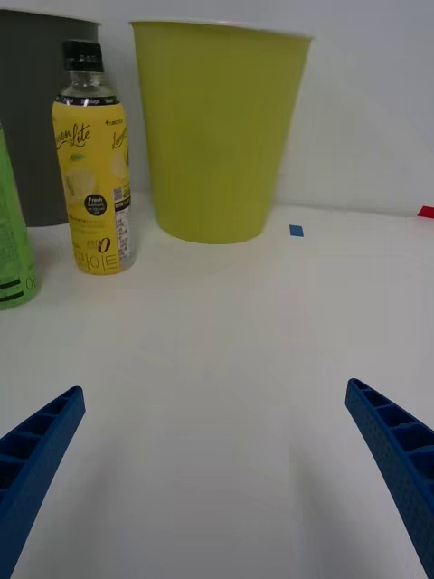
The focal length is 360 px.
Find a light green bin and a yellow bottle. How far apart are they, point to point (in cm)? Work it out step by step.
Light green bin: at (218, 128), depth ≈ 37.2 cm
Yellow bottle: at (93, 172), depth ≈ 31.6 cm
Difference across the image ≈ 13.0 cm
Depth difference = 37.2 - 31.6 = 5.6 cm
Total distance = √(difference across the image² + depth difference²) = √(13.0² + 5.6²) = 14.2 cm
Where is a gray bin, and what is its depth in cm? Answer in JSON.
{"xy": [32, 118], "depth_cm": 39.2}
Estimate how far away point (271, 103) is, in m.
0.37
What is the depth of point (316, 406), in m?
0.26
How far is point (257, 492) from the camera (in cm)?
20.3
